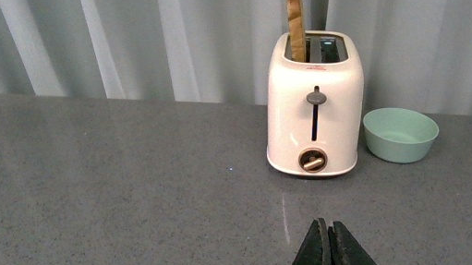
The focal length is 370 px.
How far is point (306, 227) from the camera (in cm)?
46.0
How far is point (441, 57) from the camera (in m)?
0.686
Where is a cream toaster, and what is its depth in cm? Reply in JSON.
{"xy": [315, 95], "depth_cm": 44.9}
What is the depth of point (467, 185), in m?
0.540
